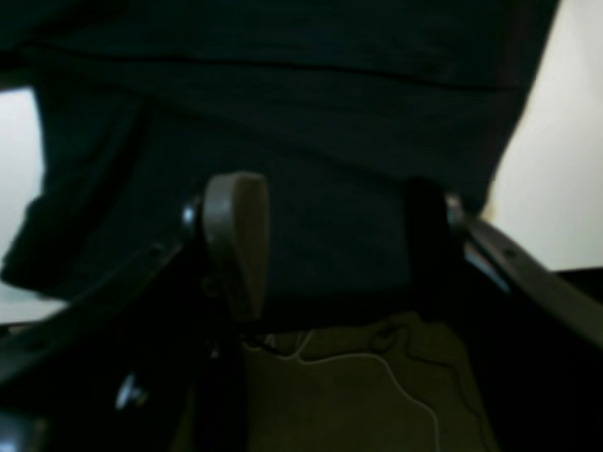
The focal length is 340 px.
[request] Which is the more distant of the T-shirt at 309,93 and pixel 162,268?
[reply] the T-shirt at 309,93
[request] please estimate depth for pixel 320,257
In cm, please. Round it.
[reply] 17 centimetres
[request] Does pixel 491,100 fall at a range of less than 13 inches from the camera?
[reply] yes
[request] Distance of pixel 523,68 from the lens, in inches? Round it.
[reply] 8 inches
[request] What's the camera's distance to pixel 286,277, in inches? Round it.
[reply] 7 inches
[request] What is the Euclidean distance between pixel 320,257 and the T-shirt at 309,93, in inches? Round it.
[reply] 3 inches
